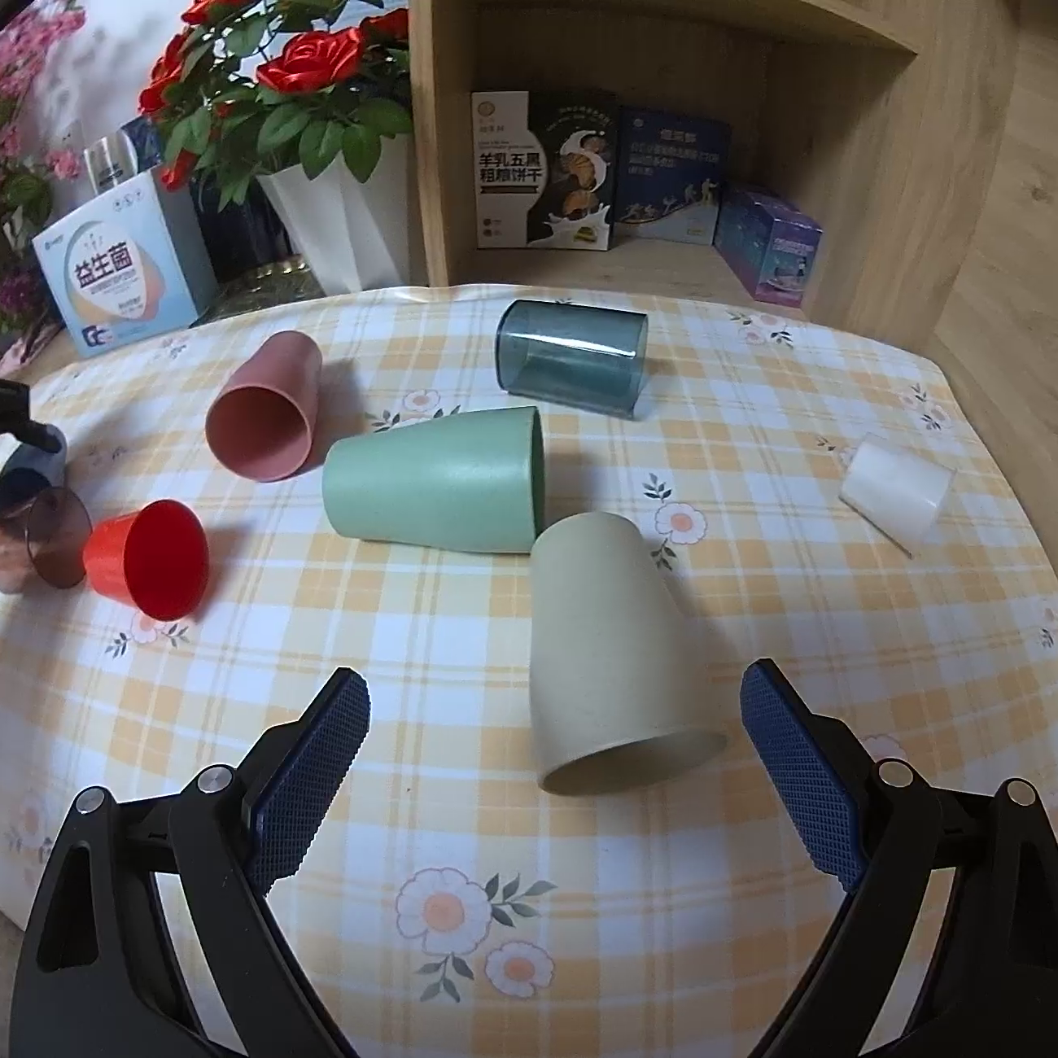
the blue box located at (673, 159) observed depth: 523 millimetres
the green cup located at (456, 483) observed depth: 218 millimetres
the small white cup located at (894, 487) observed depth: 250 millimetres
the beige cup located at (623, 714) observed depth: 147 millimetres
